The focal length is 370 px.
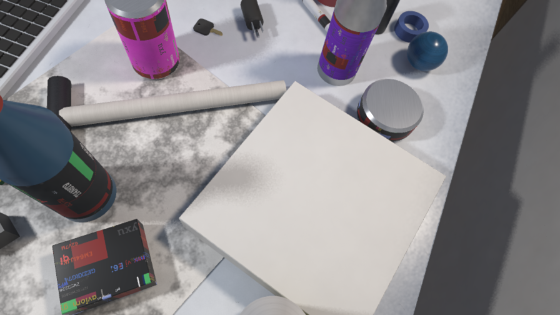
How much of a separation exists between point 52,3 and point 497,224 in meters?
0.769

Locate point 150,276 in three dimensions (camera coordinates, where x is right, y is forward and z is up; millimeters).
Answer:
(-136, 390, -125)

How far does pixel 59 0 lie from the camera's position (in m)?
0.535

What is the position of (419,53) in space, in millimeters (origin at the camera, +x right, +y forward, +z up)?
(200, 530, 149)

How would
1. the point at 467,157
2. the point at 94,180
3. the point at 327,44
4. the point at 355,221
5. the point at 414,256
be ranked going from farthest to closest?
the point at 467,157
the point at 327,44
the point at 414,256
the point at 355,221
the point at 94,180

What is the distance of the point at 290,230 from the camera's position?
40.4 centimetres

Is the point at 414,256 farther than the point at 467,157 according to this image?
No

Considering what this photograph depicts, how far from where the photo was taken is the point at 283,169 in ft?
1.418

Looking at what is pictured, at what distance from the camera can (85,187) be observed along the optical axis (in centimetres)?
37.1

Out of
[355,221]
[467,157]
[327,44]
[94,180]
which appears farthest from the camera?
[467,157]

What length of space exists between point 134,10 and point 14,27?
0.232 meters

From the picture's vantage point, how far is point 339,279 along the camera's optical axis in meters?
0.388

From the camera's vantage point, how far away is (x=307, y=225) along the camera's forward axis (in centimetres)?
40.7

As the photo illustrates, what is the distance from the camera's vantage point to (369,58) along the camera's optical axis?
22.46 inches

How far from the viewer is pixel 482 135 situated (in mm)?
844

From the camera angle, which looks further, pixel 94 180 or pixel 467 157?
pixel 467 157

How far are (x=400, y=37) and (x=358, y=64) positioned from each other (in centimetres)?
13.4

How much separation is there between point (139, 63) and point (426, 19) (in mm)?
441

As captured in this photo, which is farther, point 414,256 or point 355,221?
point 414,256

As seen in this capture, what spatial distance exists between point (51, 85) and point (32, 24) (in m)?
0.117

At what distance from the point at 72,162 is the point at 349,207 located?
0.284m

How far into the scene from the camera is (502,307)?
51.1 centimetres

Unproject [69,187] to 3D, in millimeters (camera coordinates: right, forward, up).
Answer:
(-198, 349, -29)
